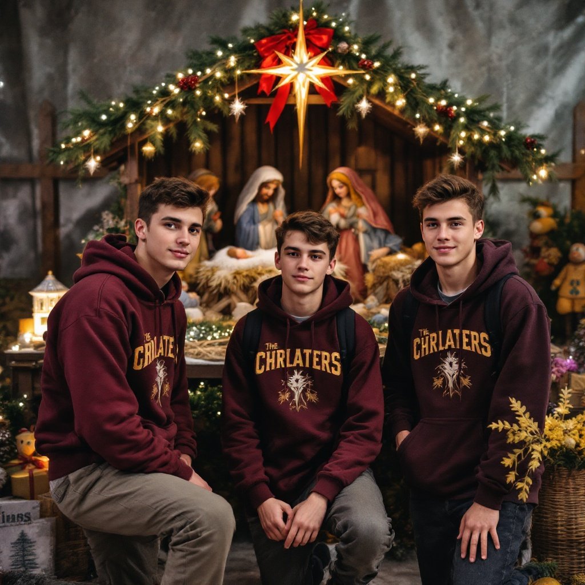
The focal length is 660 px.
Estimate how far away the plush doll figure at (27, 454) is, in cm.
350.6
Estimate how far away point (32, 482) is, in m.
3.273
